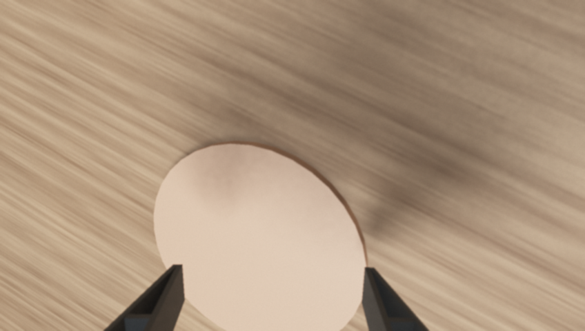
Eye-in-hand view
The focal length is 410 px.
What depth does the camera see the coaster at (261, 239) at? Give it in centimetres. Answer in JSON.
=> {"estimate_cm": 15.6}
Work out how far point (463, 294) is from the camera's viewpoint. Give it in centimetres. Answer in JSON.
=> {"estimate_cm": 13.9}
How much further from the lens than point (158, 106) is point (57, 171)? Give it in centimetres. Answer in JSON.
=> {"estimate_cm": 3.3}
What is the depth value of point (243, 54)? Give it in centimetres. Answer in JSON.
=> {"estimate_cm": 13.6}
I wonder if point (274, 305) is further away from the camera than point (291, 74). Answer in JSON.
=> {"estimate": true}
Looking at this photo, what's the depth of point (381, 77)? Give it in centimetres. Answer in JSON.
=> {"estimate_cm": 12.3}
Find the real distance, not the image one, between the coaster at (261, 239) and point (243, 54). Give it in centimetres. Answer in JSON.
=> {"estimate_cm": 6.8}
